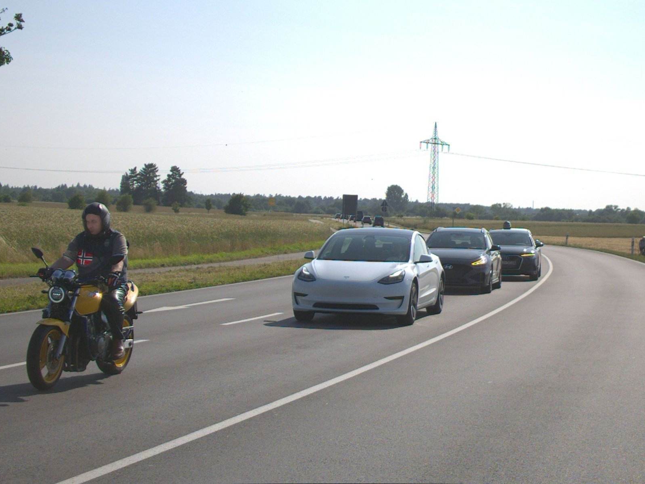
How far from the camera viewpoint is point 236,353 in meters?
15.5

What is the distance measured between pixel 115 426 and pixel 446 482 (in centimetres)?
288

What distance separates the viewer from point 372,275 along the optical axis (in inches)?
812

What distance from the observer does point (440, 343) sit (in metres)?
17.6

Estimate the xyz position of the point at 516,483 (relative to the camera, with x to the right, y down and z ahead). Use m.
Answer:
(1.16, 1.43, 8.24)

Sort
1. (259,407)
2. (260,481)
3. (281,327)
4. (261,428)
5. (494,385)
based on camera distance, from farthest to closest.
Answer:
(281,327), (494,385), (259,407), (261,428), (260,481)

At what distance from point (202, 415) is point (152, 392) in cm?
147

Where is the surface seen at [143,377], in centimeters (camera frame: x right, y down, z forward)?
(-169, 127, 1305)

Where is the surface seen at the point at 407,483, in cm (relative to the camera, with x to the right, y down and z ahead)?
(50, 141, 814)

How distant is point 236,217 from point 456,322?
46.1 meters

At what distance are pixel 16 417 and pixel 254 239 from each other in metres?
56.4

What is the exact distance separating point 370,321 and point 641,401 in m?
8.92

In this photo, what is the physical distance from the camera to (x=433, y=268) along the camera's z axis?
21768 millimetres

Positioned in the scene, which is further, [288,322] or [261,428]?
[288,322]

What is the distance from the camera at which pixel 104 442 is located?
367 inches

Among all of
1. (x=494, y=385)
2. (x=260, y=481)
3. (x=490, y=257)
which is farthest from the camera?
(x=490, y=257)

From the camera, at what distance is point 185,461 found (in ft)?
28.5

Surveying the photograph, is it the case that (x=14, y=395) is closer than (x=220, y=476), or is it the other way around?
(x=220, y=476)

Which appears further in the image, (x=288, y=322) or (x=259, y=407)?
(x=288, y=322)

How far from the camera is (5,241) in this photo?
4232 cm

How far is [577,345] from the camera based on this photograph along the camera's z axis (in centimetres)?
1785

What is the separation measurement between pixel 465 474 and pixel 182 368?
5967 mm

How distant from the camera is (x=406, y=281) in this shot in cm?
2072
